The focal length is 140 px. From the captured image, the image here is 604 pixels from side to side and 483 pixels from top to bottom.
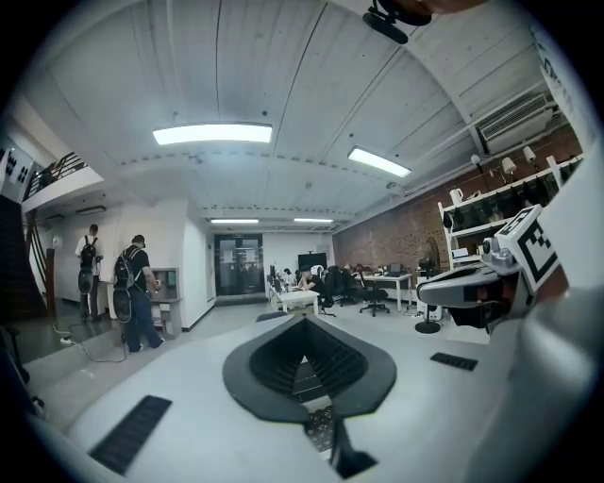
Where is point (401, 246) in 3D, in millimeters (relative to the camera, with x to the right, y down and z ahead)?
(2773, 14, 3639)

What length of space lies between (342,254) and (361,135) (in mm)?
4958

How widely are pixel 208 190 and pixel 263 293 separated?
13.520ft

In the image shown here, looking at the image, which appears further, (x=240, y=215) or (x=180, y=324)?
(x=240, y=215)

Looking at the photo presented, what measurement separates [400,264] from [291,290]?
2874mm

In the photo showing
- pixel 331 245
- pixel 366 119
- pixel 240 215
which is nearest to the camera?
pixel 366 119

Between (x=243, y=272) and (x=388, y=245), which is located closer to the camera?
(x=388, y=245)

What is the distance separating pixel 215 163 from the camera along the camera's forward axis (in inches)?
81.28

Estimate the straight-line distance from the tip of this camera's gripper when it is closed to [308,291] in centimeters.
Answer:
263.5

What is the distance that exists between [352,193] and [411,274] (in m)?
2.71

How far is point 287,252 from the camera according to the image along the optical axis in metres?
5.86

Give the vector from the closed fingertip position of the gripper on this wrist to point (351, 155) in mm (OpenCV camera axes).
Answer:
(633, -1314, 1608)

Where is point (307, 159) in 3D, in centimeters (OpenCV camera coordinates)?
(3.8, -158.8, 237.4)

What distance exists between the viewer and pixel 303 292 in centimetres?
247.8

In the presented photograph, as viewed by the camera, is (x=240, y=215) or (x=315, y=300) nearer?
(x=315, y=300)

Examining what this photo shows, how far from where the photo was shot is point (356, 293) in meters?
4.20

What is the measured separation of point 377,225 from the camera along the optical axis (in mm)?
4528

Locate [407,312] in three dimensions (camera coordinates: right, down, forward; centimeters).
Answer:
(232.4, 151.9, 265.9)

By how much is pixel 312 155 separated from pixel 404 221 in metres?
3.12

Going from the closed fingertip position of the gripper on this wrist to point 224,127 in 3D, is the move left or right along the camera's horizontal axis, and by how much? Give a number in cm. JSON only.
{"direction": "left", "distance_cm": 76.6}

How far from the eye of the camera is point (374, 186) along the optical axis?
3.08m

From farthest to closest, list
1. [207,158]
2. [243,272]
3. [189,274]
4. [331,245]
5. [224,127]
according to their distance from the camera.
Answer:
[331,245] > [243,272] > [189,274] > [207,158] > [224,127]

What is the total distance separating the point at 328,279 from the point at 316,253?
10.518 feet

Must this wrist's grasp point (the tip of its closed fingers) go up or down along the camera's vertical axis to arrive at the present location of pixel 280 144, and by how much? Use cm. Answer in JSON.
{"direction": "up", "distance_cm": 167.0}

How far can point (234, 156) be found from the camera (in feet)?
6.56

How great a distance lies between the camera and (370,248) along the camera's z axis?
485.1 centimetres

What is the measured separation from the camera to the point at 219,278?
4741mm
